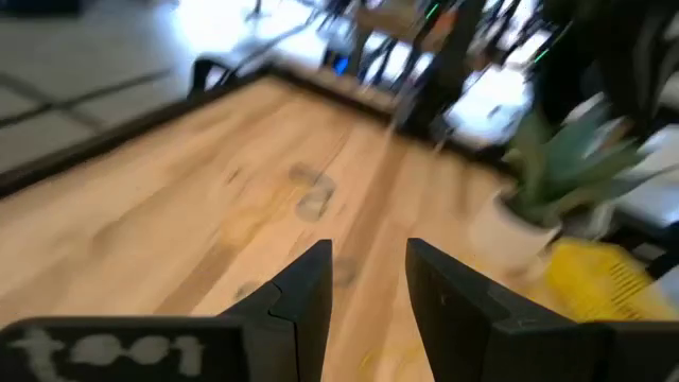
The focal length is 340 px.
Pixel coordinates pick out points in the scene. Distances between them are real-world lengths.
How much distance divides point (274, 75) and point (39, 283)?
0.618 metres

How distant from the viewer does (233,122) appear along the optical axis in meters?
0.583

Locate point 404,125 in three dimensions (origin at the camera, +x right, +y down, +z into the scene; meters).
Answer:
(0.134, -0.147, 0.735)

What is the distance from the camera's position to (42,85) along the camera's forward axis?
6.368 feet

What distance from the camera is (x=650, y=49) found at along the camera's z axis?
0.997 ft

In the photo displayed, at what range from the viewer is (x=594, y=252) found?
0.485 m

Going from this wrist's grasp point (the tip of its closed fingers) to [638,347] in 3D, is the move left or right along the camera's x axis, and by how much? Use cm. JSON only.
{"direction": "right", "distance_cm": 2.2}

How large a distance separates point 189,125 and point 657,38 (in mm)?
571

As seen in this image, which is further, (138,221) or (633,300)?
(633,300)

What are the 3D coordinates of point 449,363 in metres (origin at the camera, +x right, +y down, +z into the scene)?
(0.024, 0.038, 0.077)

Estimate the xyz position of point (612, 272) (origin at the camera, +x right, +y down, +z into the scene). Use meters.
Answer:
(0.392, 0.112, 0.492)

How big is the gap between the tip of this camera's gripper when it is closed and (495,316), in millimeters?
52

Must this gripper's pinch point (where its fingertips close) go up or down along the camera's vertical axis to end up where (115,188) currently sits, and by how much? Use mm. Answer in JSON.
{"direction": "up", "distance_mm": 26}

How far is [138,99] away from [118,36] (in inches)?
41.72

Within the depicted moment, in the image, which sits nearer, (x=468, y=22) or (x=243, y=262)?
(x=243, y=262)

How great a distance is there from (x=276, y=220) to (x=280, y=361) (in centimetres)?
39.3

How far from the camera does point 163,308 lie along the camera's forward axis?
302 mm

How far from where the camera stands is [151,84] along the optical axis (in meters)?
2.323

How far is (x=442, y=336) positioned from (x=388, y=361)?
0.911 feet

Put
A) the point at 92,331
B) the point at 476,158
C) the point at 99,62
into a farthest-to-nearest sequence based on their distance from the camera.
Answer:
the point at 99,62
the point at 476,158
the point at 92,331

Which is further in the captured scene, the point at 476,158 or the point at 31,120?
the point at 31,120

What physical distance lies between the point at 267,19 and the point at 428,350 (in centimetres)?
483.0

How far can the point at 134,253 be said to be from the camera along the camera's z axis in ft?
1.101

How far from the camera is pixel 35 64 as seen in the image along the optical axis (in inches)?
81.97

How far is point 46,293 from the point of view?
0.283 metres

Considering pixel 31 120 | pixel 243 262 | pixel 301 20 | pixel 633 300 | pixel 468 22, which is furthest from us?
pixel 301 20

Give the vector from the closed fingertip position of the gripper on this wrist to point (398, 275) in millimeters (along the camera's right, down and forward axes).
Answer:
(58, 79, 307)
